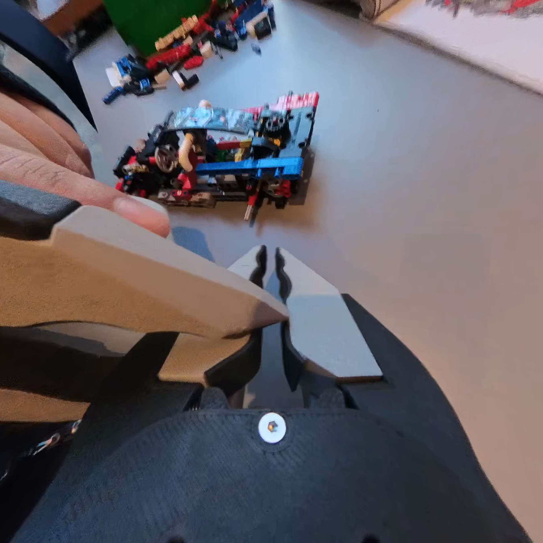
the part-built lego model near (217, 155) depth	9.2 inches.
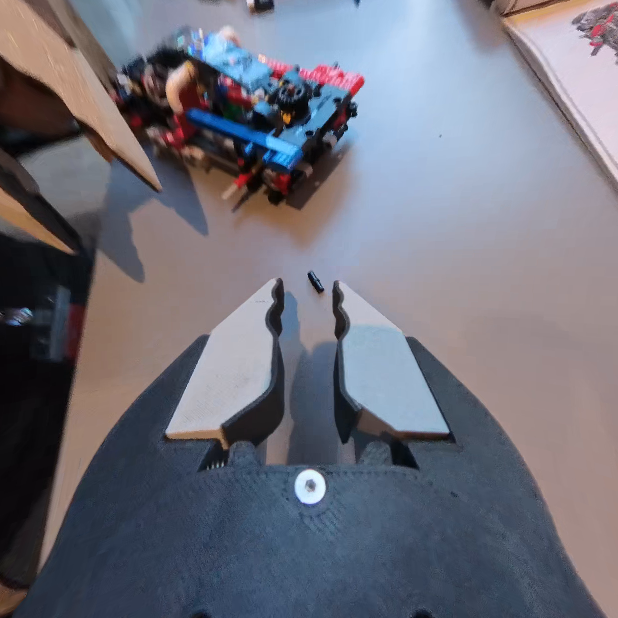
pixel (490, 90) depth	8.5 inches.
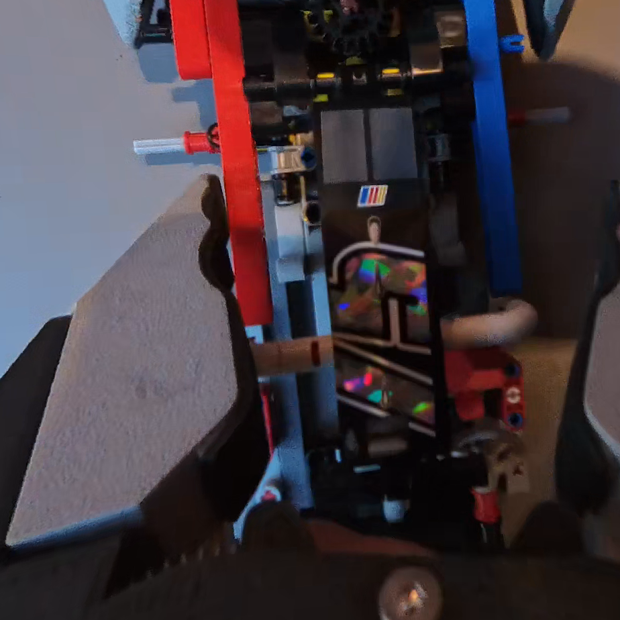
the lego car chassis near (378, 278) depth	4.7 inches.
